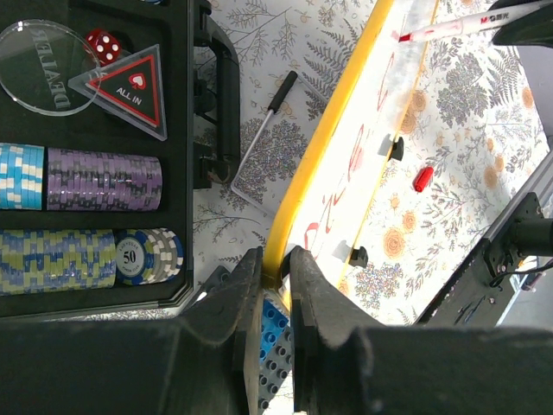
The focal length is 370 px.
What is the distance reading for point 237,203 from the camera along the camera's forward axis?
0.362m

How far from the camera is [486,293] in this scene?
1.870ft

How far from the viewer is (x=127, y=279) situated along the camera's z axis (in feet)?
0.855

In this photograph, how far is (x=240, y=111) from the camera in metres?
0.369

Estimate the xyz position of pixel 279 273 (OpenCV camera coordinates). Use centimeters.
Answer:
(0.1, 2.2, 12.6)

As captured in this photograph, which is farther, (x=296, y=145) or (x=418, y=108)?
(x=418, y=108)

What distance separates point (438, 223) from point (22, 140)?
49.1 cm

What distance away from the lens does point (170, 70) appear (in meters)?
0.285

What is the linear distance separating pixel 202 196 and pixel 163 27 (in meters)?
0.142

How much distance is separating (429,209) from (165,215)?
38.2cm

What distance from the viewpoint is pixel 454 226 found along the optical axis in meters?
0.544

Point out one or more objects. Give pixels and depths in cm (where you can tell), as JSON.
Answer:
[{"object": "red die", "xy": [101, 43], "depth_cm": 25.3}, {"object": "open black poker case", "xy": [177, 104], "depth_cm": 28.6}, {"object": "clear dealer button", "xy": [38, 55]}]

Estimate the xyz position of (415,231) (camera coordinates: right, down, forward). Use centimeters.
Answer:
(18.8, 3.2, 49.6)

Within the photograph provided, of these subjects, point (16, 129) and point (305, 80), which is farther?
point (305, 80)

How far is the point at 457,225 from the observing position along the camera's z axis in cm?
54.7

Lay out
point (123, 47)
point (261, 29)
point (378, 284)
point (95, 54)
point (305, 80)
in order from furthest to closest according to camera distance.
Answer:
point (378, 284), point (305, 80), point (261, 29), point (123, 47), point (95, 54)

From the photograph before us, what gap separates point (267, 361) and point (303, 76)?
30.2 centimetres

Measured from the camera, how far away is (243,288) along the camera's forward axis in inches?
3.81
